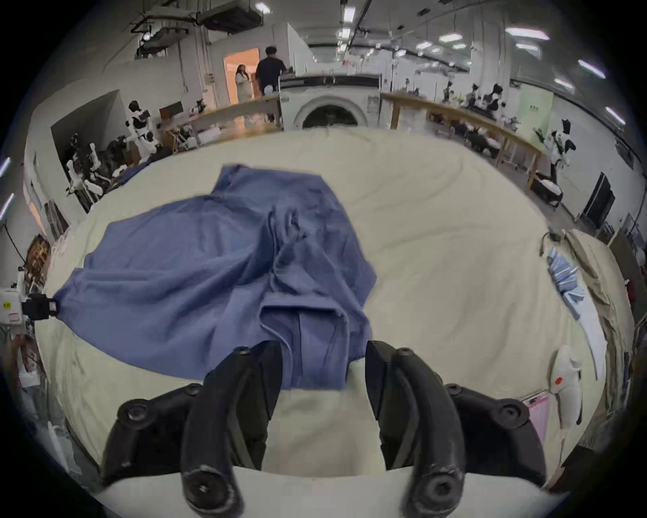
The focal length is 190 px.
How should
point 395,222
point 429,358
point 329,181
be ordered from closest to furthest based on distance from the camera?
point 429,358 → point 395,222 → point 329,181

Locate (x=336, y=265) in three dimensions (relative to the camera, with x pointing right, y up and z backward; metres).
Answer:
(0.014, -0.006, -0.197)

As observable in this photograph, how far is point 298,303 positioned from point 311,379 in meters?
0.07

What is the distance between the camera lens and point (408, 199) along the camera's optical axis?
29.5 cm

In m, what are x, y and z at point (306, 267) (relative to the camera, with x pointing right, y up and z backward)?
(-0.017, -0.008, -0.188)

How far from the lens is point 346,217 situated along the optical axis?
0.823ft

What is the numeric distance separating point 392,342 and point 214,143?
1.86 metres

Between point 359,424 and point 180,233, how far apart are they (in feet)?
1.10

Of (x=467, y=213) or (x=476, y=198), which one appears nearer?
(x=467, y=213)

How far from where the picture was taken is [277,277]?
19.5 centimetres

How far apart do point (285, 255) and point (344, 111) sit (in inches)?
45.14

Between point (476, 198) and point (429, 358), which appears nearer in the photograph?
point (429, 358)

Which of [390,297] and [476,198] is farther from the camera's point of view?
[476,198]

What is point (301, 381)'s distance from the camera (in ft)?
0.44

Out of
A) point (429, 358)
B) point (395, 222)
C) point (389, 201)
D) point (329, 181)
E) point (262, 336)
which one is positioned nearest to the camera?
point (429, 358)

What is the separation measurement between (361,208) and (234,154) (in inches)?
19.44

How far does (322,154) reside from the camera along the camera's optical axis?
0.43 metres

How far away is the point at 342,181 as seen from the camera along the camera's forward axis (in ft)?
1.11

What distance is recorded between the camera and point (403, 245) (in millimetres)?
230

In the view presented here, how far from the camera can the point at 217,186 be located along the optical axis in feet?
0.90

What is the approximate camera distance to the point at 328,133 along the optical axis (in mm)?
587

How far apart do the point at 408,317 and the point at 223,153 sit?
723 mm

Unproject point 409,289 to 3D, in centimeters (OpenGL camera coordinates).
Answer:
(9.2, -3.2, -19.0)
